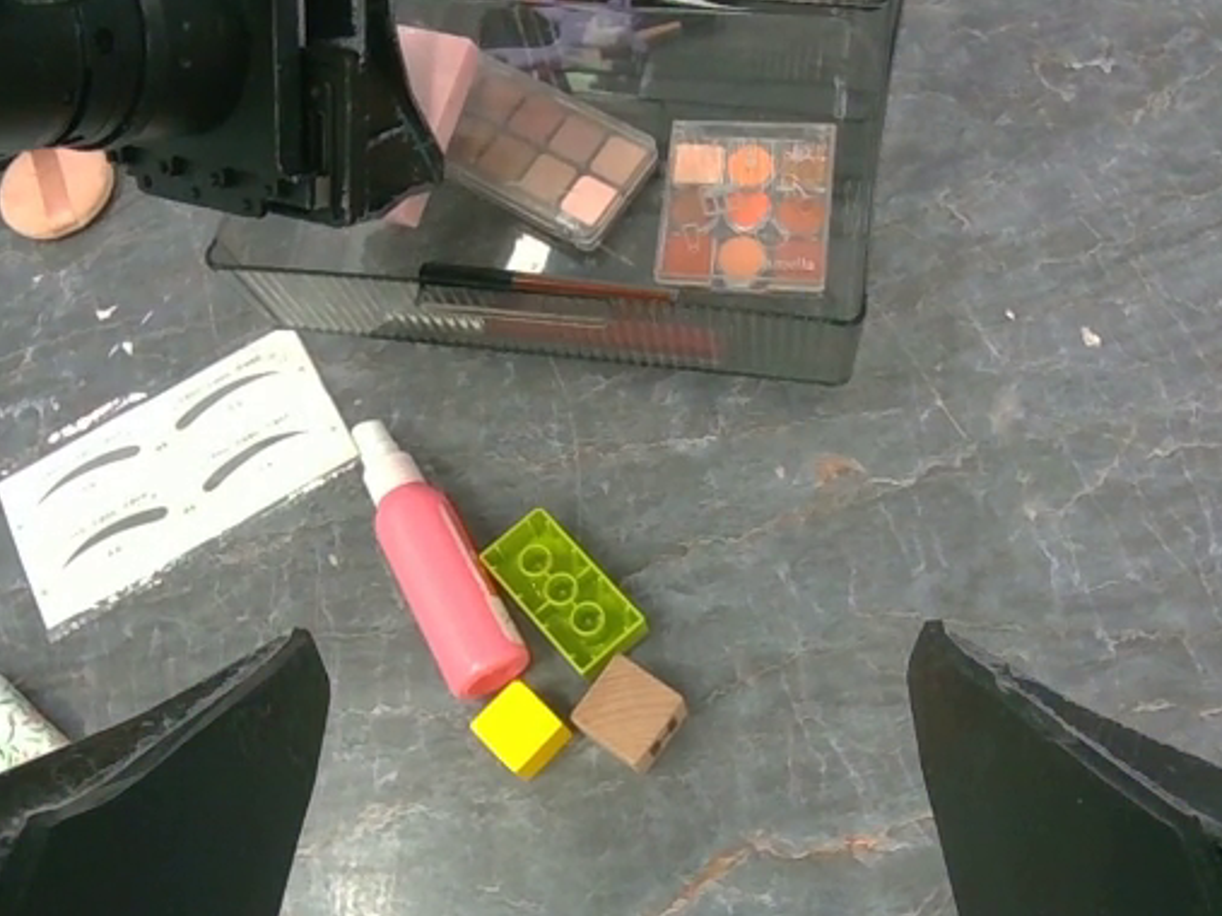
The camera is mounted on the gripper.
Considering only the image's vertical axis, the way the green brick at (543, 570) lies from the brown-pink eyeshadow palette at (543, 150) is down.
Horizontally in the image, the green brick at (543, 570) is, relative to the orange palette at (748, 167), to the left.
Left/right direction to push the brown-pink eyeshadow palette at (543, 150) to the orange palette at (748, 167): right.
